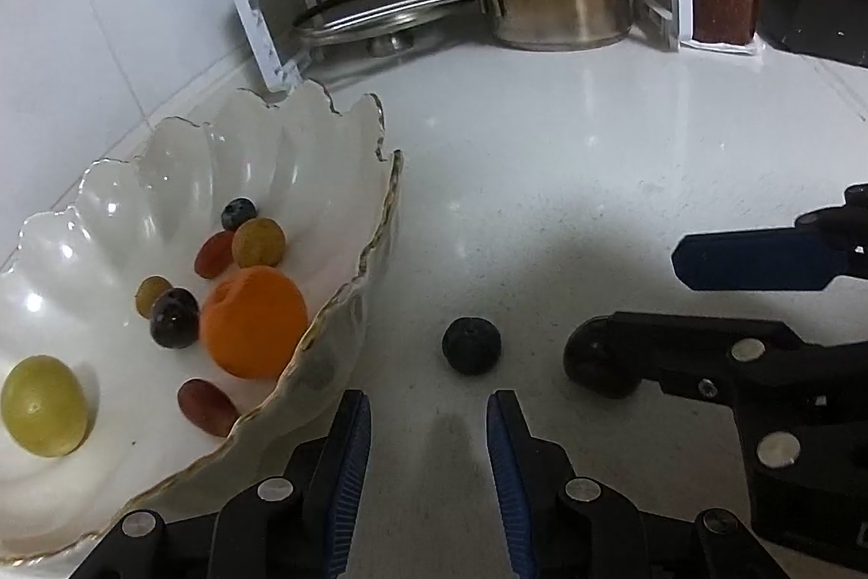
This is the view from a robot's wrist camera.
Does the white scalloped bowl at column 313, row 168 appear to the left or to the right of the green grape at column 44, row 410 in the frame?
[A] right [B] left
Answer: A
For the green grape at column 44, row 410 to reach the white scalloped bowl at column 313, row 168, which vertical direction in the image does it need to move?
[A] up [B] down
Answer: A
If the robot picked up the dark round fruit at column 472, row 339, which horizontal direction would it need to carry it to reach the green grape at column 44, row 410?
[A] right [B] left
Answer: B
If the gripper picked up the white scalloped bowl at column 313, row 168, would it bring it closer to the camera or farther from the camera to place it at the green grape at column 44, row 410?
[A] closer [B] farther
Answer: A
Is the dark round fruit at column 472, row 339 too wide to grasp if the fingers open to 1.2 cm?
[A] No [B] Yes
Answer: B
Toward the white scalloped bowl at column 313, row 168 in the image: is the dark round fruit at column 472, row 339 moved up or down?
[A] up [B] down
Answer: A
